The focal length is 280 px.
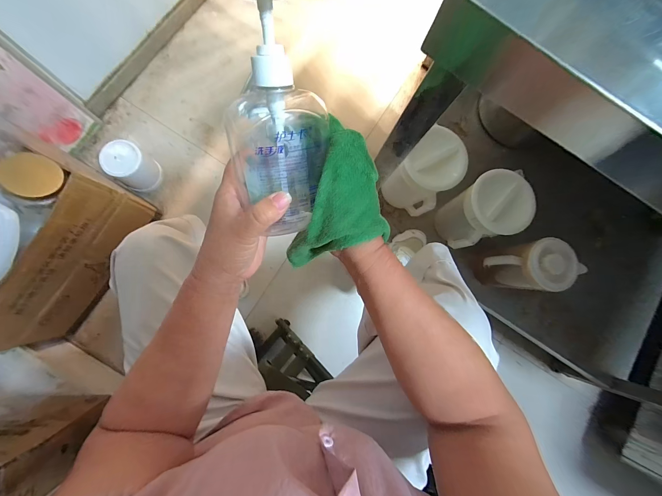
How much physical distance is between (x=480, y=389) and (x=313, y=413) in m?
0.25

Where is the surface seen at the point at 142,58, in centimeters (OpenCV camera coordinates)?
(-64.5, -65.1, 95.1)

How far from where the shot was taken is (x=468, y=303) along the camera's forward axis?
0.35 m

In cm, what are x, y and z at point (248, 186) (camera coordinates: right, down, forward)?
(-8.3, -6.2, 28.0)

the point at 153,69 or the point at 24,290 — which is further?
the point at 153,69

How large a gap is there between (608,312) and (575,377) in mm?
277

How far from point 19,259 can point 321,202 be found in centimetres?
66.5

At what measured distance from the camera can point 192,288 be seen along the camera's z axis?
264 millimetres

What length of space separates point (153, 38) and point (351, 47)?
691 millimetres

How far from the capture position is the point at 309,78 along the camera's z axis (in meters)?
1.05

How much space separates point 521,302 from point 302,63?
111.7 centimetres

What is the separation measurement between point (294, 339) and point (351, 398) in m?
0.42

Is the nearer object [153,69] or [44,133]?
[44,133]

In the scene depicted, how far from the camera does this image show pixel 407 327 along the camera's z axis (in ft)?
0.89

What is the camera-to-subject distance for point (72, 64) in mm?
788

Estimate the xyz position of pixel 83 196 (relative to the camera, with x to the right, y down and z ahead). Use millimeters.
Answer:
(-538, -113, 604)

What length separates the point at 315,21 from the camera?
3.525 ft

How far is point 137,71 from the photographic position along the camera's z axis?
95.6 centimetres

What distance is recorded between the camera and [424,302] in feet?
0.92

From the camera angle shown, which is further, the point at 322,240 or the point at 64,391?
the point at 64,391

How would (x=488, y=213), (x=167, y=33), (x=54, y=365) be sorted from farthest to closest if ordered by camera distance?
(x=167, y=33)
(x=54, y=365)
(x=488, y=213)

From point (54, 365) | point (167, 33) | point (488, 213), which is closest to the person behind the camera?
point (488, 213)

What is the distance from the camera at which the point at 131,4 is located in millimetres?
855
